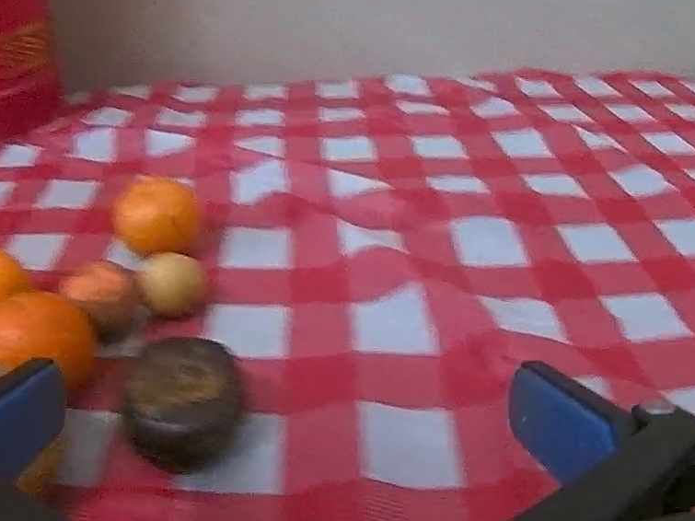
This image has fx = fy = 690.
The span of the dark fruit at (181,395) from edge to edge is 4 centimetres.
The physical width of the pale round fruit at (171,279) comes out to 3 centimetres.
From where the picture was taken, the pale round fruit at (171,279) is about 26 centimetres away.
